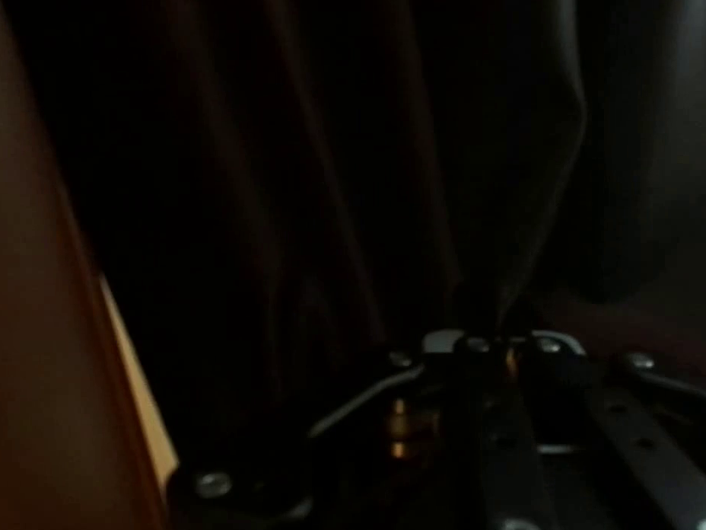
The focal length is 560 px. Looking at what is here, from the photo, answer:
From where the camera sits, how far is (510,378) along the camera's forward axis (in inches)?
4.28

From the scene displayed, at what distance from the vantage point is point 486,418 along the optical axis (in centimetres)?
9.3

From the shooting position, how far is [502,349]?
12.7 centimetres

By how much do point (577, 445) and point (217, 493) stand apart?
0.198 feet

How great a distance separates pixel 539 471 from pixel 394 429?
0.045 metres

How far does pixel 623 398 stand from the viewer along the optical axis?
0.098 metres

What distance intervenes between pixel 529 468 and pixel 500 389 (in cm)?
2.3

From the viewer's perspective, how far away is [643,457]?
0.083 m

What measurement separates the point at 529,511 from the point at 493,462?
1.1 centimetres

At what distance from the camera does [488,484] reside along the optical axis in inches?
2.97

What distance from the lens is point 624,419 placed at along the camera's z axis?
0.304 feet

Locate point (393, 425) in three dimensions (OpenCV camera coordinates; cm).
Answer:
(0.9, 3.4, 11.9)

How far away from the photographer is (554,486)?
8.6 cm

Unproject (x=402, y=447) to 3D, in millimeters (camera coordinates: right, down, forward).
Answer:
(11, 39, 120)
